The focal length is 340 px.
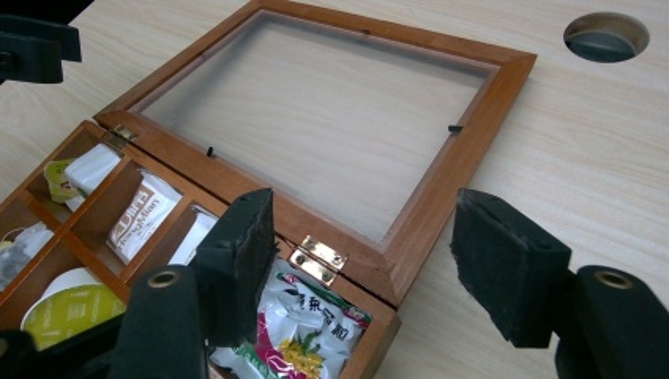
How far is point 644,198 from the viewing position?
0.188m

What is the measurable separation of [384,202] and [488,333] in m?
0.093

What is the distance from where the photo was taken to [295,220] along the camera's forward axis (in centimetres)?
17.7

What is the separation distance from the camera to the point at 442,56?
249mm

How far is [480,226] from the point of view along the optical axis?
0.083 meters

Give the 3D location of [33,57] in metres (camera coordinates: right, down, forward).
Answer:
(-0.157, -0.069, 0.179)

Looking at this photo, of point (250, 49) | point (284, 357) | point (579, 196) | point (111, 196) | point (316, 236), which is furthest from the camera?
point (250, 49)

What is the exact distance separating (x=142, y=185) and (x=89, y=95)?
19.8cm

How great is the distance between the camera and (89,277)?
0.666 ft

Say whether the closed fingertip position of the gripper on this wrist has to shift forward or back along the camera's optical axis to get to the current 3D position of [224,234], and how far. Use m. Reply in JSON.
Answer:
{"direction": "back", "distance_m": 0.039}

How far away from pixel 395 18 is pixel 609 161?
19.7 cm

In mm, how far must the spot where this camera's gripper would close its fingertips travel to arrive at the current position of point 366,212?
110

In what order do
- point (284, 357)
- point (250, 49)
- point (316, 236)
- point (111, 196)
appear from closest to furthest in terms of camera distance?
point (284, 357) < point (316, 236) < point (111, 196) < point (250, 49)

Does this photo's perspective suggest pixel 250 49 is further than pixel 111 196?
Yes

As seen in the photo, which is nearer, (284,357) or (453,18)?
(284,357)

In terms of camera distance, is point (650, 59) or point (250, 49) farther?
point (250, 49)

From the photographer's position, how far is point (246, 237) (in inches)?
2.95

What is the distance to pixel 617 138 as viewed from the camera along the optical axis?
206 mm

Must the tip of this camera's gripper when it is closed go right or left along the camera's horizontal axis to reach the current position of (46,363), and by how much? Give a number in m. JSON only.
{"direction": "left", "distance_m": 0.057}

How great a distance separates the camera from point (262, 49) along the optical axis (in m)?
0.318

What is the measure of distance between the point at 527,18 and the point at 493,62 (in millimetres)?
70

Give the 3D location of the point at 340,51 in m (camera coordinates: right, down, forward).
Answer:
(0.005, -0.118, 0.294)

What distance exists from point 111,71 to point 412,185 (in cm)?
33.9

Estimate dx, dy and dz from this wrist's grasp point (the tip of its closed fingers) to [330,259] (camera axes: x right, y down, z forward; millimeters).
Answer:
(-10, 27, 49)

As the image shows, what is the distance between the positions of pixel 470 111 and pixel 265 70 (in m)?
0.183

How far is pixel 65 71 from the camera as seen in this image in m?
0.380

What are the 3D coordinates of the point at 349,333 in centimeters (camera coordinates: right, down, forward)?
(0.7, 6.4, 15.1)
